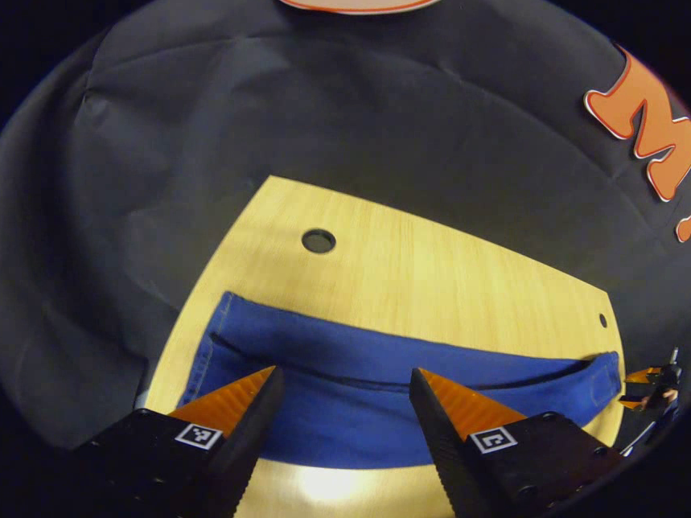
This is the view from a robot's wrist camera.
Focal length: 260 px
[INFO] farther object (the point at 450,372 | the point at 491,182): the point at 491,182
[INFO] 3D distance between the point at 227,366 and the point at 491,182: 21.0 inches
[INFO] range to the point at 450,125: 13.2 inches
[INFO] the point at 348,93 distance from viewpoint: 13.0 inches
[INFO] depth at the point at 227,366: 10.3 inches
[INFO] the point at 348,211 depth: 20.7 inches
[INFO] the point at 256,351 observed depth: 11.3 inches
